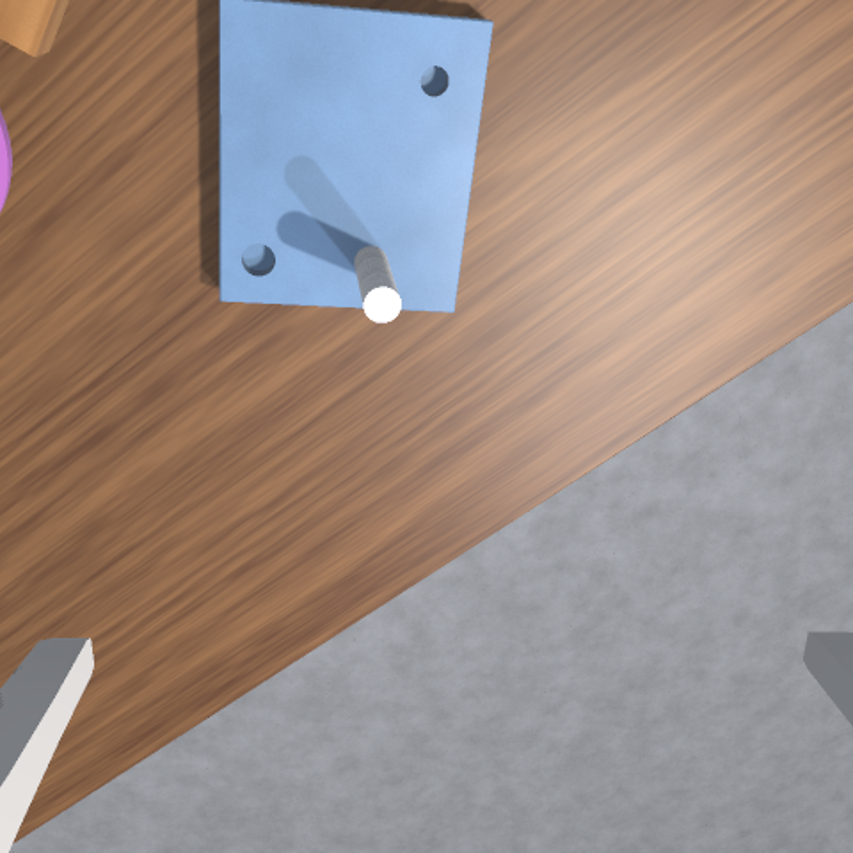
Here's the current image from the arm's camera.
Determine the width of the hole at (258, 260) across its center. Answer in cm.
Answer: 1.4
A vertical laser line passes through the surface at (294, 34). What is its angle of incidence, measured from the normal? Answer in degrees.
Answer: 0
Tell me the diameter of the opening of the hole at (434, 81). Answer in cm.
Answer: 1.1
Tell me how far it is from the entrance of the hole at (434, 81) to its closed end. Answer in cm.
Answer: 0.9
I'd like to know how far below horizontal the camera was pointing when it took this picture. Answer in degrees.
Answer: 60
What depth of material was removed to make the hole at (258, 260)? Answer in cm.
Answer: 0.8
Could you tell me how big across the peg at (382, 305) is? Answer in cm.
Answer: 1.4
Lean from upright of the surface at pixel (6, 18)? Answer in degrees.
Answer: 90
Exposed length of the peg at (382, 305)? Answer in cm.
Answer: 5.1
